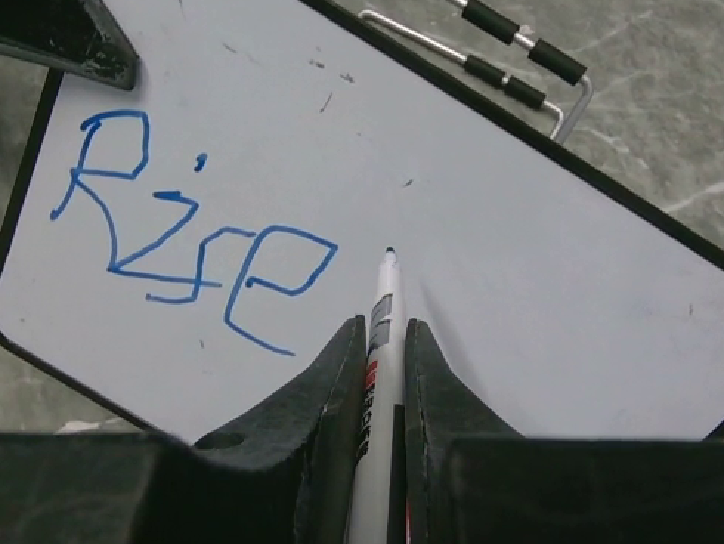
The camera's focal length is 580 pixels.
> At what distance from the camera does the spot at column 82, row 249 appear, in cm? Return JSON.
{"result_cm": 26.1}
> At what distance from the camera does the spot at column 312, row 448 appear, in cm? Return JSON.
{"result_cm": 7.6}
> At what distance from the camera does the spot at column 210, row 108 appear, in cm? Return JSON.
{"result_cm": 22.9}
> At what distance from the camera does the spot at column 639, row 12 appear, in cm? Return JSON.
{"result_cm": 38.0}
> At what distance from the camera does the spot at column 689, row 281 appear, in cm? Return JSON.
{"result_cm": 20.8}
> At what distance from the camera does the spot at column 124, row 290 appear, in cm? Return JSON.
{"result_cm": 26.3}
